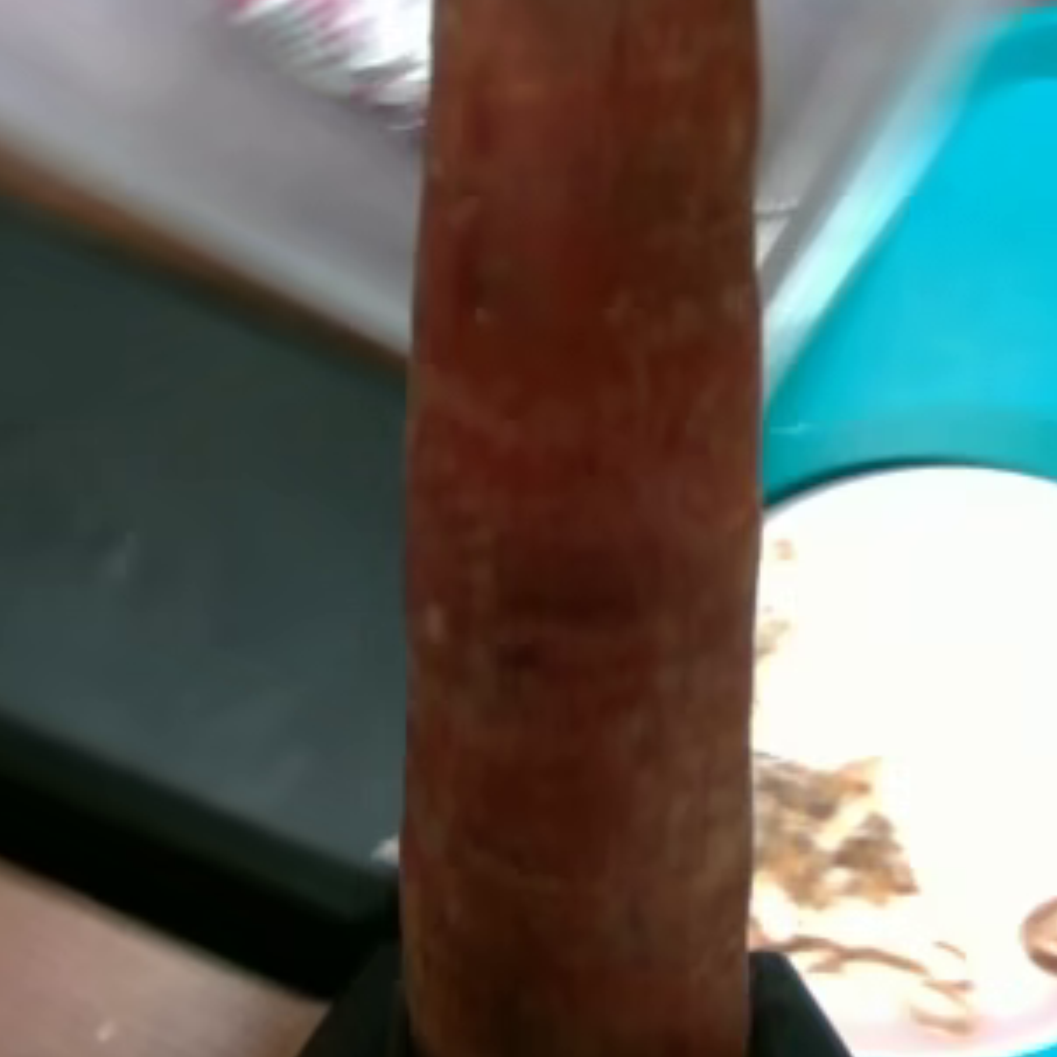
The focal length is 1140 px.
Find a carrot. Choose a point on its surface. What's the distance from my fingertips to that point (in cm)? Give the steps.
Where the fingertips would meet: pixel (565, 1008), depth ≈ 9.5 cm
Carrot: pixel (586, 369), depth ≈ 7.1 cm
Forward = object depth − fingertip depth = 7.1 − 9.5 = -2.4 cm
Right of the fingertips ≈ 0.2 cm
Down from the fingertips ≈ -4.8 cm
Straight-line distance = √(forward² + right² + down²) = √((-2.4)² + 0.2² + (-4.8)²) = 5.4 cm
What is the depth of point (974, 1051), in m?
0.35
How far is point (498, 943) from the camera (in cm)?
7.3
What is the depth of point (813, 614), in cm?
33.4
